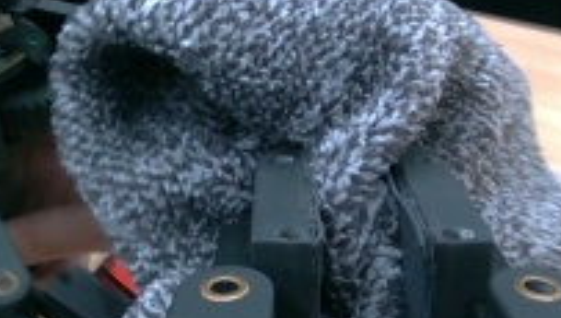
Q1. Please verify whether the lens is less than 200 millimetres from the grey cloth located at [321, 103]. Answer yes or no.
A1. Yes

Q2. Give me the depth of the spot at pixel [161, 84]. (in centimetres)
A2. 10.0 centimetres

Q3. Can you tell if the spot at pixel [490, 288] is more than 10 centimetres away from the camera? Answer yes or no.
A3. No

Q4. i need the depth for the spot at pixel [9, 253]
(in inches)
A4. 4.9 inches

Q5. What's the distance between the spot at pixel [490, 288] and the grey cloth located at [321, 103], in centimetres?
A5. 3.8 centimetres

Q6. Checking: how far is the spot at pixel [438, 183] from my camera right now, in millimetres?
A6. 86 millimetres

